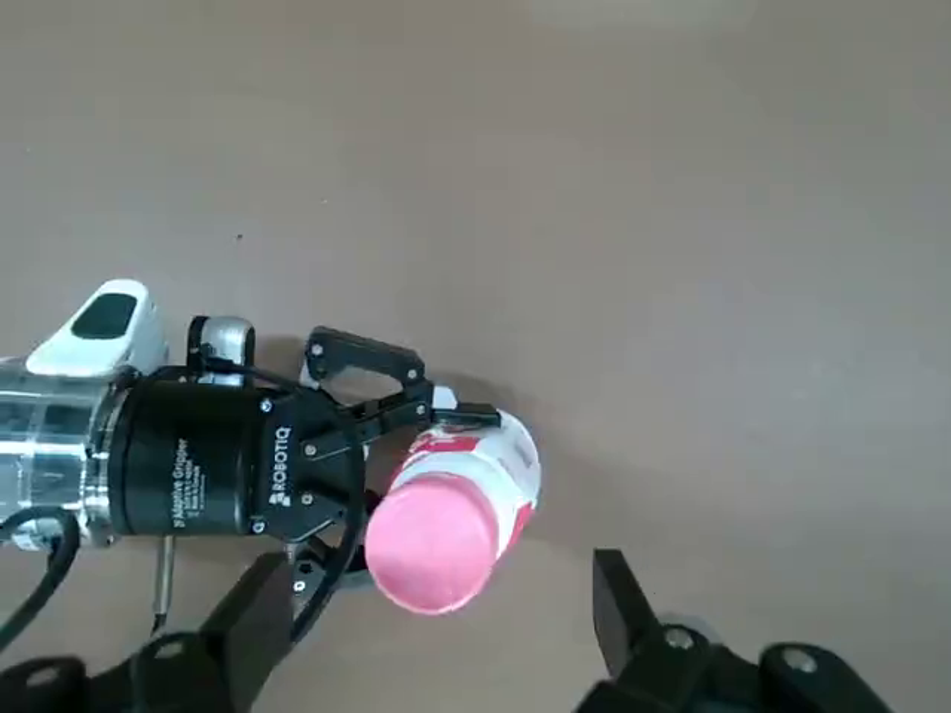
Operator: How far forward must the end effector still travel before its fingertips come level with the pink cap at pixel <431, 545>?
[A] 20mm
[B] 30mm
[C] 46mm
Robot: B
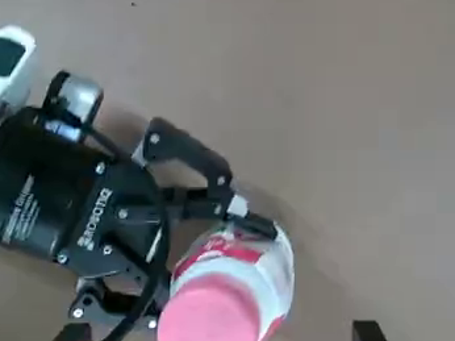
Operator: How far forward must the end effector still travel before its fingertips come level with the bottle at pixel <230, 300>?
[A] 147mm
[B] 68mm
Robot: B
